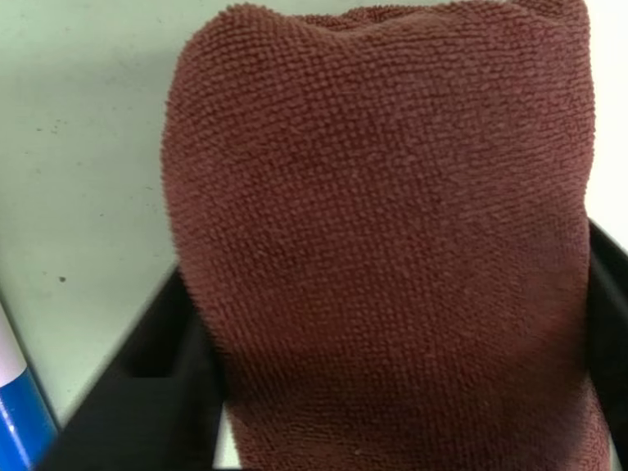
[request] What depth would a depth sensor at the camera report for the point at (82, 206)?
A: 13.8 cm B: 7.0 cm
[reply] A
[request] What's the z-distance of the point at (27, 455) from the camera?
A: 7.3 cm B: 14.8 cm C: 3.6 cm
[reply] B
[request] What depth would a depth sensor at the camera report for the point at (212, 298)?
A: 50.8 cm B: 15.5 cm C: 8.6 cm D: 28.1 cm
[reply] C
[request] For the point at (142, 226) and the point at (592, 255), how much farther from the camera is the first?
A: 2.2 cm B: 4.2 cm C: 16.3 cm D: 8.3 cm
[reply] B
[request] How far off is the point at (146, 333) from whoever took this picture?
A: 4.6 cm B: 8.7 cm C: 16.5 cm D: 2.4 cm
[reply] B
[request] Checking: how far is the point at (592, 255) from the point at (212, 298)?
A: 7.1 cm B: 2.1 cm C: 3.9 cm
[reply] A
[request] How far is the point at (262, 246) from where the picture was taken?
A: 1.8 cm B: 8.3 cm C: 17.7 cm D: 3.9 cm
[reply] B
